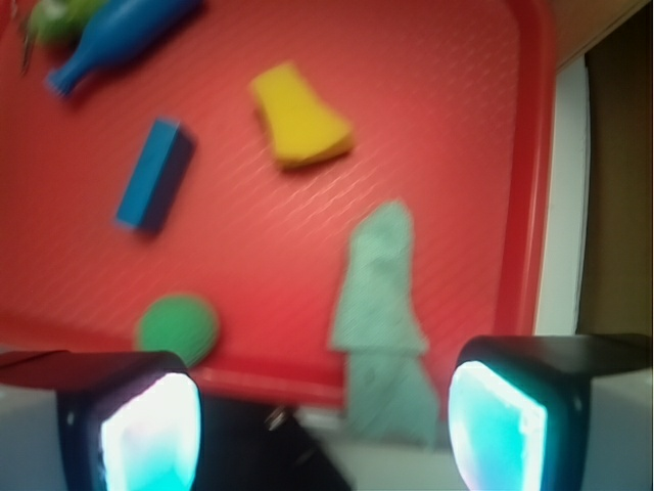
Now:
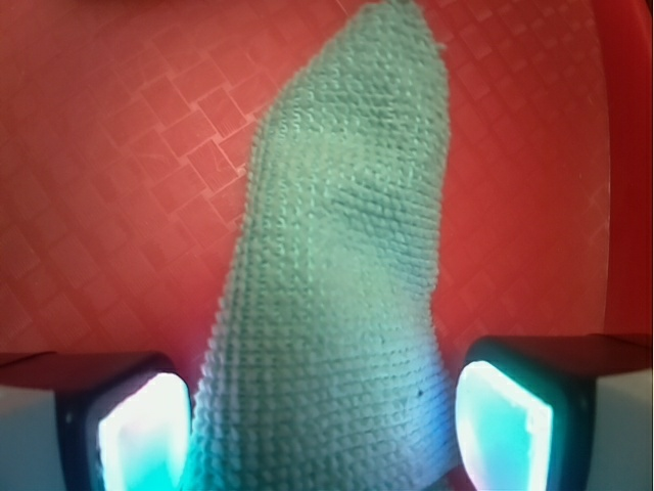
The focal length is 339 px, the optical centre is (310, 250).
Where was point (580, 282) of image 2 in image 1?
[468, 281]
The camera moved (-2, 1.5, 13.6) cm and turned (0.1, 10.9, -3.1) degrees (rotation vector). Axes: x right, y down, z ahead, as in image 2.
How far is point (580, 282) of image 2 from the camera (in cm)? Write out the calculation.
Same point in image 1: (468, 281)
Lens distortion: too large to triangulate
Depth ≈ 9.1 cm
